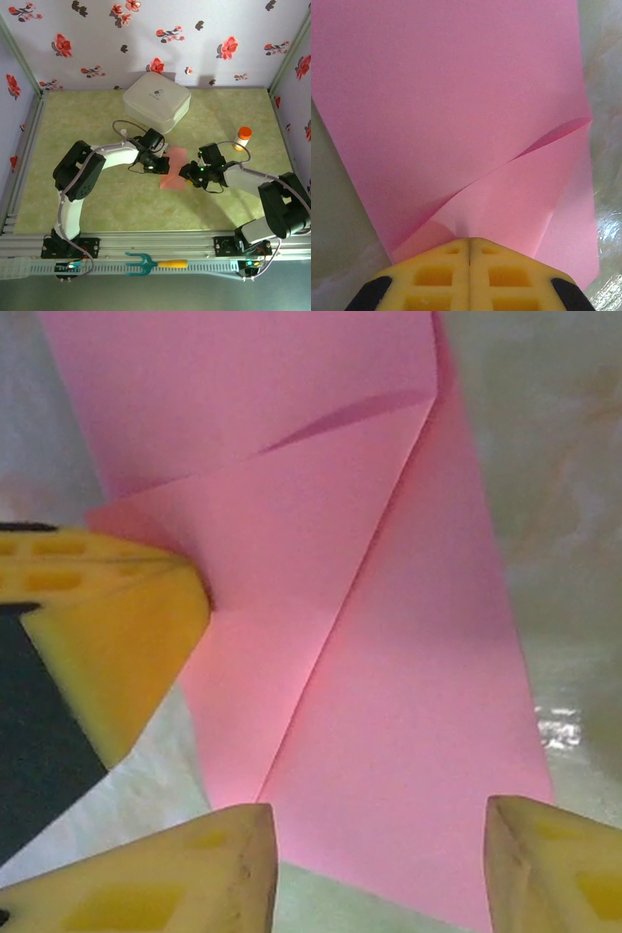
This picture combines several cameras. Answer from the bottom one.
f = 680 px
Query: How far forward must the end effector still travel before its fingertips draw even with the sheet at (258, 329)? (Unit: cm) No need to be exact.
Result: 5 centimetres.
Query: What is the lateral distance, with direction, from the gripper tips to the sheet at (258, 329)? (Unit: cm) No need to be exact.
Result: Left 2 centimetres.
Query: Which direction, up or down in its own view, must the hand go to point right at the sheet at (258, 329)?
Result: Up.
